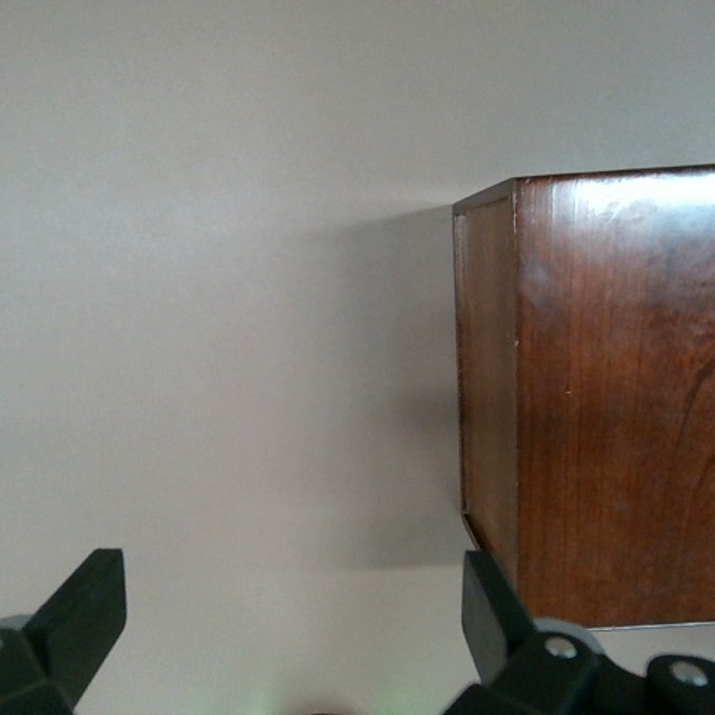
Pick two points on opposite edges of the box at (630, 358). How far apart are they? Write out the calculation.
Actual span ≈ 33.7 cm
Endpoints: (625, 172), (639, 623)
Span in pixels = √((639 − 625)² + (623 − 172)²) = 451 px
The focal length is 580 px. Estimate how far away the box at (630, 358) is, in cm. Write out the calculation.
Distance = focal length × actual span / span in pixels = 580 × 33.7 / 451 = 43.3 cm
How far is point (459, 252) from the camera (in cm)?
57.8
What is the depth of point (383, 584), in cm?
67.0
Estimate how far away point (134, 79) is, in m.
0.58
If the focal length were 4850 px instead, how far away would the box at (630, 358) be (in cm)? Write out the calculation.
Distance = focal length × actual span / span in pixels = 4850 × 33.7 / 451 = 362.4 cm
